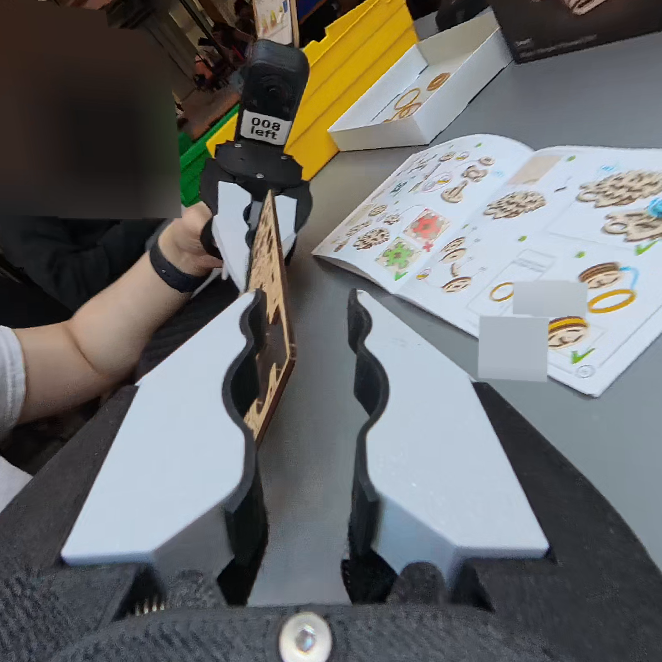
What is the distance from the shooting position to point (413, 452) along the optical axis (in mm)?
79

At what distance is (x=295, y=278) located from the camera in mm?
422

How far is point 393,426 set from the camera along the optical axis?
8.4cm

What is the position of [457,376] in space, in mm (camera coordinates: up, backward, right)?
(-10, -97, 27)

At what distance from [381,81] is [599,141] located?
374 mm

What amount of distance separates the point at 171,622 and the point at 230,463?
0.089 ft

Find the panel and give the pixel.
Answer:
(270, 317)

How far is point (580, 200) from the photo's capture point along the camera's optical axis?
0.258 metres

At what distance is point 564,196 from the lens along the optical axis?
26.8 centimetres

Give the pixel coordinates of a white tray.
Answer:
(414,98)

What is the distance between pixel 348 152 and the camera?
576mm

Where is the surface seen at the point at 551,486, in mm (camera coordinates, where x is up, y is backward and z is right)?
(-25, -74, 35)

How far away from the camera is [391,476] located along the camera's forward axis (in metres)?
0.074

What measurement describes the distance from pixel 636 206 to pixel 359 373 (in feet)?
0.675

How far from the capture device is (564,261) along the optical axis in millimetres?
237
